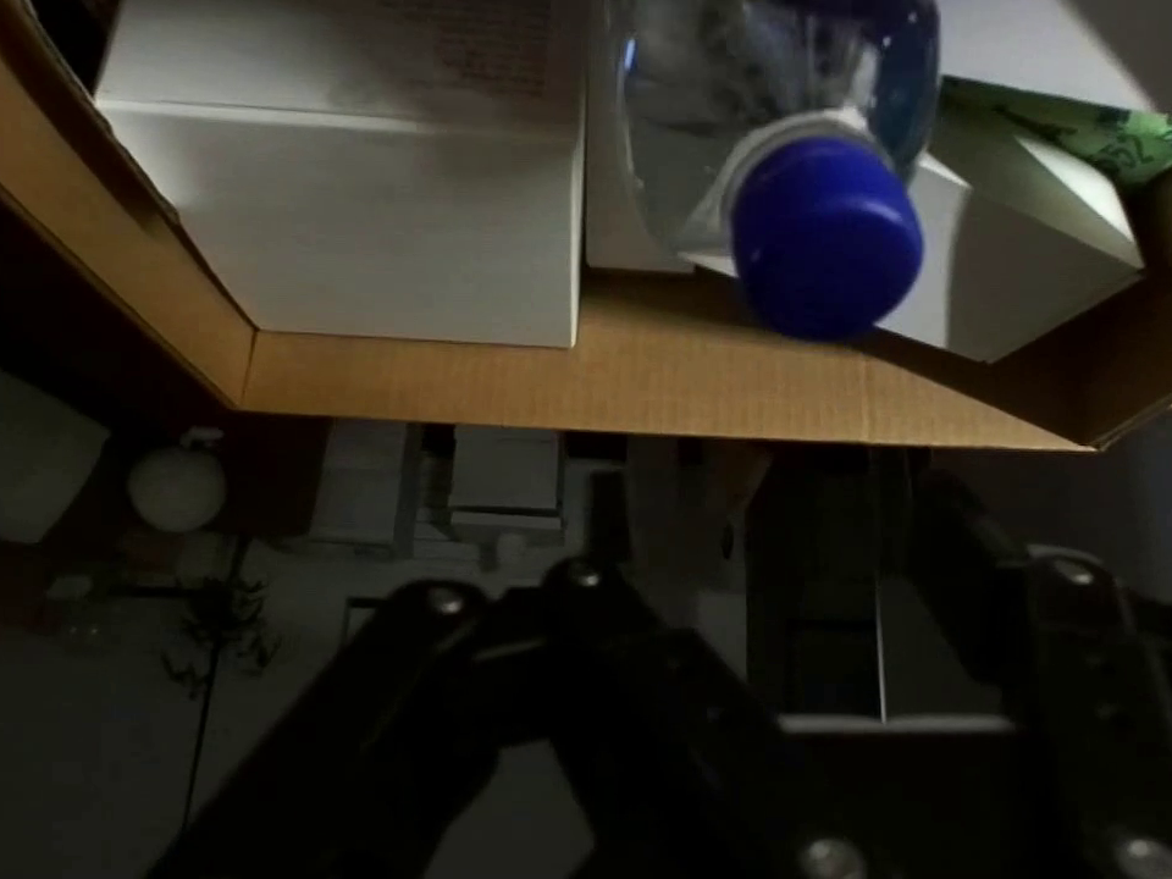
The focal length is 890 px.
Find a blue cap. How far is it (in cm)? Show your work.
Pixel: (829, 239)
Edge pixels: (796, 140), (853, 336)
Size in the image = sqrt((853 - 796)^2 + (336 - 140)^2) = 204 px
Physical size ≈ 3.4 cm
Depth = focal length * physical size / size in the image = 890 * 3.4 / 204 = 14.8 cm
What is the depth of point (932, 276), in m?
0.34
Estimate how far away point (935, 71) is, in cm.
17.7
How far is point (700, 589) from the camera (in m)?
2.76
